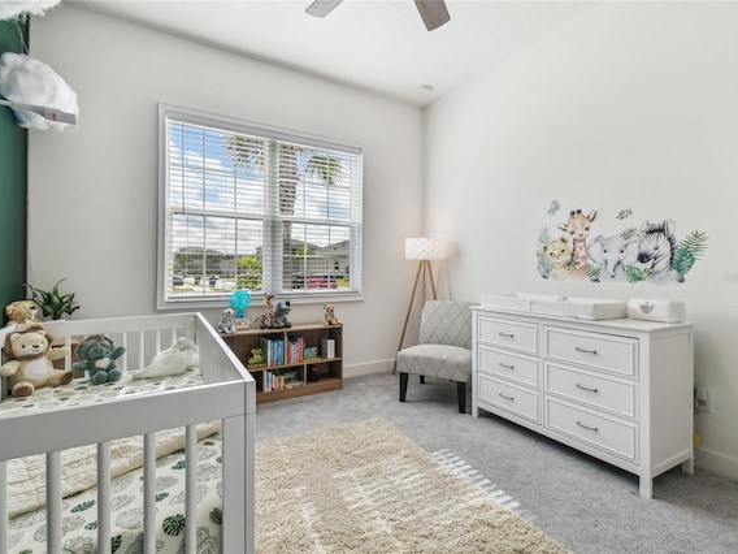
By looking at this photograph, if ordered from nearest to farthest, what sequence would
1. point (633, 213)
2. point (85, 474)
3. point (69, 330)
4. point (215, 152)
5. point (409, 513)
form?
point (85, 474), point (409, 513), point (69, 330), point (633, 213), point (215, 152)

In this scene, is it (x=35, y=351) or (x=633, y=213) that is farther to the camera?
(x=633, y=213)

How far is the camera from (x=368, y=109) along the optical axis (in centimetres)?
355

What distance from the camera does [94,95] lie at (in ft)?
7.94

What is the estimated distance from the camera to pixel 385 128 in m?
3.66

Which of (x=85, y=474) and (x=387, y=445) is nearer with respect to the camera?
(x=85, y=474)

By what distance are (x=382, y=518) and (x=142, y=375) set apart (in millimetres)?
1295

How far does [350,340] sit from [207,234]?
1.58 metres

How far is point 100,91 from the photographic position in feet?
8.00

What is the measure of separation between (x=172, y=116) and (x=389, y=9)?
1717 mm

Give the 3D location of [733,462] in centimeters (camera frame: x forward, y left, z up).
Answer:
(189, -181, -92)

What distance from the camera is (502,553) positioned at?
4.41 ft

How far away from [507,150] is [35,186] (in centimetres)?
340

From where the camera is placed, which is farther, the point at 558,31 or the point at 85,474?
the point at 558,31

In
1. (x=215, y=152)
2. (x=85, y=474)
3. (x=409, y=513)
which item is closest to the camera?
(x=85, y=474)

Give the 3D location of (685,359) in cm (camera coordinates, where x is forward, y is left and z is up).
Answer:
(188, -157, -41)

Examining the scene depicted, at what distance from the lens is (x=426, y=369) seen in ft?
9.13

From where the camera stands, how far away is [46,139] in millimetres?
2297

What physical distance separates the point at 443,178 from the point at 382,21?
152 centimetres

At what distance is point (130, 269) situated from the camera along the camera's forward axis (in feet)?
8.35

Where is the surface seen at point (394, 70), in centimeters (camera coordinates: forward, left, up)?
(317, -21, 178)

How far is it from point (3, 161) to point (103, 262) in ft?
2.50

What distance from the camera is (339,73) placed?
320 centimetres
